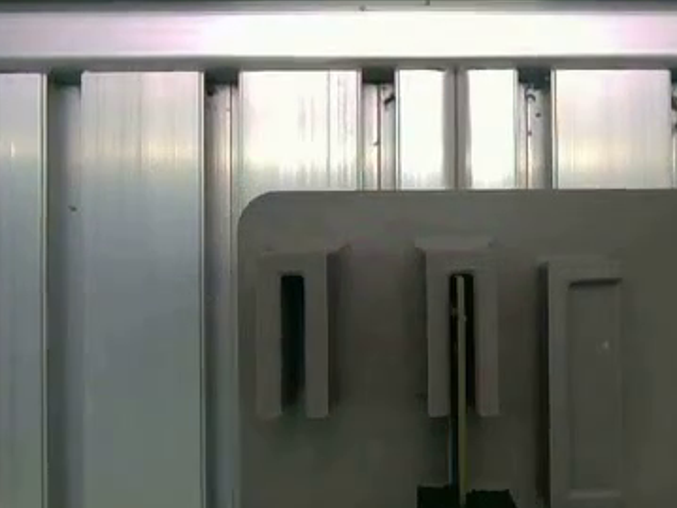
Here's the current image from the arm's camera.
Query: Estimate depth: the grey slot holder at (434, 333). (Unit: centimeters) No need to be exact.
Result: Approx. 16 cm
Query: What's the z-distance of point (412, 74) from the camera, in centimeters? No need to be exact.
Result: Approx. 19 cm
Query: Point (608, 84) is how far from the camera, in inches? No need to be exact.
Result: Approx. 7 in
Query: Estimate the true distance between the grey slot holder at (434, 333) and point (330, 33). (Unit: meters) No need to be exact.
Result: Approx. 0.08 m
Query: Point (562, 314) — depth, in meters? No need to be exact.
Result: Approx. 0.17 m
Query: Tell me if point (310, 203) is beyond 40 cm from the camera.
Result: Nope
